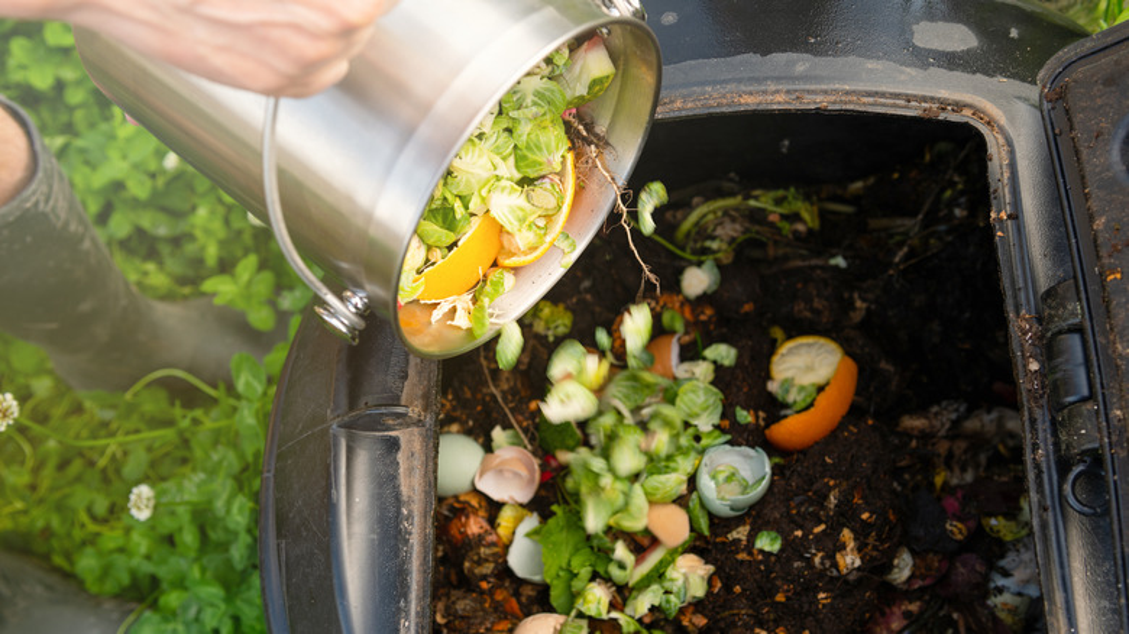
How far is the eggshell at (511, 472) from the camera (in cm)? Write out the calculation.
Opposite edges: (474, 476), (540, 476)
Actual size ≈ 4.4 cm
Apparent size = 540 − 474 = 66 px
Focal length ≈ 1440 px
Depth = focal length × actual size / apparent size = 1440 × 4.4 / 66 = 96.0 cm
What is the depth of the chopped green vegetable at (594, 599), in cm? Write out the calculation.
Opposite edges: (599, 580), (589, 616)
Actual size ≈ 2.4 cm
Apparent size = √((599 − 589)² + (616 − 580)²) = 37 px
Depth = focal length × actual size / apparent size = 1440 × 2.4 / 37 = 93.4 cm
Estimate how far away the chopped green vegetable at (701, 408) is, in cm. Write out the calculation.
Opposite edges: (699, 380), (699, 430)
Actual size ≈ 3.3 cm
Apparent size = 430 − 380 = 50 px
Depth = focal length × actual size / apparent size = 1440 × 3.3 / 50 = 95.0 cm
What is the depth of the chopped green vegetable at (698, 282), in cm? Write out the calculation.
Opposite edges: (680, 287), (719, 272)
Actual size ≈ 3.0 cm
Apparent size = √((719 − 680)² + (287 − 272)²) = 42 px
Depth = focal length × actual size / apparent size = 1440 × 3.0 / 42 = 102.9 cm
